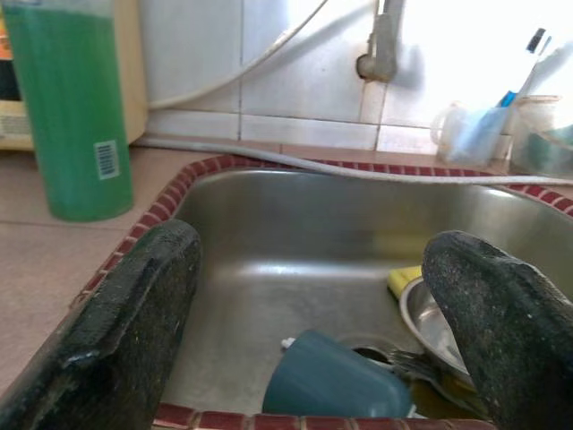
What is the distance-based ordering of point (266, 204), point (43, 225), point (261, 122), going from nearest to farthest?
1. point (43, 225)
2. point (266, 204)
3. point (261, 122)

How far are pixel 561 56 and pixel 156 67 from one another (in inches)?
20.56

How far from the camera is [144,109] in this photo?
432 mm

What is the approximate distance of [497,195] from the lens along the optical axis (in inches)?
17.02

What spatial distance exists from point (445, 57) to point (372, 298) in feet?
1.06

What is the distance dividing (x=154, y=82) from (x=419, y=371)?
1.459ft

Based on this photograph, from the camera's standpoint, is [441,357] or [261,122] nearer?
[441,357]

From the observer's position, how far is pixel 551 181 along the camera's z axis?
41.7cm

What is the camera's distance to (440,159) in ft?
1.57

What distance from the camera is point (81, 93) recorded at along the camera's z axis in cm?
22.7

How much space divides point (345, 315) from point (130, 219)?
27.3 cm

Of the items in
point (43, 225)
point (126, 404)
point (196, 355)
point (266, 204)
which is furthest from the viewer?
point (266, 204)

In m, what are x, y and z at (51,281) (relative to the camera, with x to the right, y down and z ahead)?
(-0.129, 0.037, 0.197)

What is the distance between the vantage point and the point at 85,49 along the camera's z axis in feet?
0.72

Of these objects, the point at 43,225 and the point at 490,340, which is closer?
the point at 490,340

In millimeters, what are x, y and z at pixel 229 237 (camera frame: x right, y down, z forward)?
(-68, 29, 428)

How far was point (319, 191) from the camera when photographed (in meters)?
0.44

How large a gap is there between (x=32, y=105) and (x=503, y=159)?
501mm

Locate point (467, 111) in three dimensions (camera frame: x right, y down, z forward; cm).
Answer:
(22.0, -12.4, 43.6)

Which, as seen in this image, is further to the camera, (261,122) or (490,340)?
(261,122)

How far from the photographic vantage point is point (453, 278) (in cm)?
9.0

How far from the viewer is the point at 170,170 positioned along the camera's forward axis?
14.59 inches

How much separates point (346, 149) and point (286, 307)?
0.749 ft
